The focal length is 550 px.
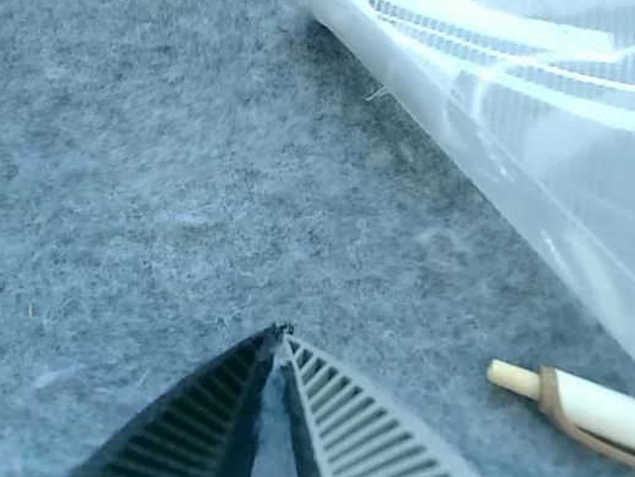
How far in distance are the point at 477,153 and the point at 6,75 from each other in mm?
155

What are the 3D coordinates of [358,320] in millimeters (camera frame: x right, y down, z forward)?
(11, 22, 147)

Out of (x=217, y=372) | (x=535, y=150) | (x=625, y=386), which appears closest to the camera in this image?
(x=217, y=372)

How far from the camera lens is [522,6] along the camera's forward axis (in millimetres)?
175

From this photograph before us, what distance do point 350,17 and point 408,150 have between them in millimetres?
49

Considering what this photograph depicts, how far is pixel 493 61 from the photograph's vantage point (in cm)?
17.0

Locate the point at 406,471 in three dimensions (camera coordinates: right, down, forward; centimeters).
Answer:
(1.4, 3.6, 8.4)

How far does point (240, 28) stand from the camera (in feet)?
0.583

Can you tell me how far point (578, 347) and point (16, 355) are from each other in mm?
152

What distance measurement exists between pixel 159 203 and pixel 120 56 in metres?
0.055

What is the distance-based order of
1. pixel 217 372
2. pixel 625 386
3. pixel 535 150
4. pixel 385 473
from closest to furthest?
pixel 385 473
pixel 217 372
pixel 625 386
pixel 535 150

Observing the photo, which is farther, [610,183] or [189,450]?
[610,183]

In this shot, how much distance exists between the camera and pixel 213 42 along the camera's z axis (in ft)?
0.582

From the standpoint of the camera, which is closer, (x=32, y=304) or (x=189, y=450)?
(x=189, y=450)

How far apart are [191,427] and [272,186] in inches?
3.19

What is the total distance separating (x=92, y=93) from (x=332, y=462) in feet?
0.473

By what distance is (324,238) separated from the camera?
0.154 metres

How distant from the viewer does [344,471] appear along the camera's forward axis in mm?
86

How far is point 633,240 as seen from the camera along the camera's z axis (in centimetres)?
14.9

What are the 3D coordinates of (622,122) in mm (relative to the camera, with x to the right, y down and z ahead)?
(85, -32, 159)

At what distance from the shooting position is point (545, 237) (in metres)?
0.153

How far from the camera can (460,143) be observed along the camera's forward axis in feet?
0.539

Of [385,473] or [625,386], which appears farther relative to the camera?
[625,386]
